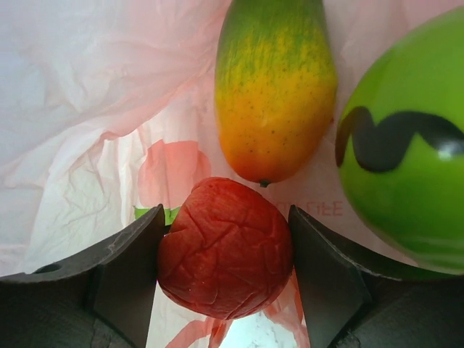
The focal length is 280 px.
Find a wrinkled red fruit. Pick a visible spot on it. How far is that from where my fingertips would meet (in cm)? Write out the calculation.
Where the fingertips would meet: pixel (227, 214), depth ≈ 14.9 cm
Wrinkled red fruit: pixel (226, 251), depth ≈ 10.8 cm
Ahead = object depth - fingertip depth = 10.8 - 14.9 = -4.1 cm
Right of the fingertips ≈ 0.0 cm
Down from the fingertips ≈ 0.9 cm
Distance = sqrt(ahead^2 + right^2 + down^2) = sqrt((-4.1)^2 + 0.0^2 + 0.9^2) = 4.2 cm
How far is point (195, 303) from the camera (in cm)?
10.9
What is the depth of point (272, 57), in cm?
12.9
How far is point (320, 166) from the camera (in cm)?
16.2
